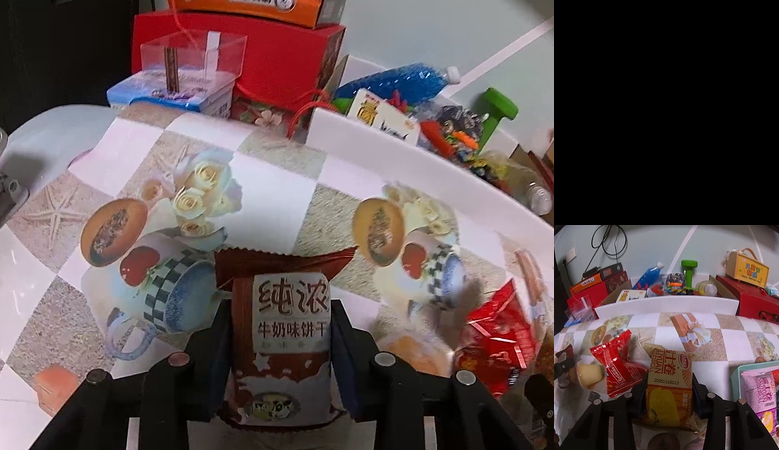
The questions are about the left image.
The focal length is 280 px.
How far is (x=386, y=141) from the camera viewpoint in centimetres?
22.7

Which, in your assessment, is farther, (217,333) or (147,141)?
(147,141)

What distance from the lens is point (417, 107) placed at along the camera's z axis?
39.5 cm

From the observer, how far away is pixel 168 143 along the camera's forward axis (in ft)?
0.635

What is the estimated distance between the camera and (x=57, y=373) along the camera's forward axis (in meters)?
0.095

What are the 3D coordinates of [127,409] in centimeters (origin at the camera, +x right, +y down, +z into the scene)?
(-4.4, 5.3, 5.9)

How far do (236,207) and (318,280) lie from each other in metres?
0.088

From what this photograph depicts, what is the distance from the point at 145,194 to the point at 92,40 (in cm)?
32.7

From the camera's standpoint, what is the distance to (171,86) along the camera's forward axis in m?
0.274

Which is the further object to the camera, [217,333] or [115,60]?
[115,60]

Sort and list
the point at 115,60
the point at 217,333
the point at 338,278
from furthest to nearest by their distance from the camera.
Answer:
the point at 115,60 > the point at 338,278 > the point at 217,333

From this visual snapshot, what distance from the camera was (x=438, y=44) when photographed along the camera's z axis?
364 millimetres

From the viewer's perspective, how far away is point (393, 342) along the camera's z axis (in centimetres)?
14.2

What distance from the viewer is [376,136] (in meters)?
0.229

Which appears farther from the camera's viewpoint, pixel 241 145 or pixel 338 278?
pixel 241 145

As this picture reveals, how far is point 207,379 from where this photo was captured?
6.9 cm

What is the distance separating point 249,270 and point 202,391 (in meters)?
0.052

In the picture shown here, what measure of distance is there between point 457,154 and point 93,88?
1.812 ft

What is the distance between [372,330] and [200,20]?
0.405 metres

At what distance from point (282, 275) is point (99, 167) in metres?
0.171

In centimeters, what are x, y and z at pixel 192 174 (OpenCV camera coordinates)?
(-5.8, -3.5, 18.4)

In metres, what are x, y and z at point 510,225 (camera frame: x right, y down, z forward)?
(0.249, -0.002, 0.223)

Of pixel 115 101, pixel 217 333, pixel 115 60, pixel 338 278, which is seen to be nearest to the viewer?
pixel 217 333
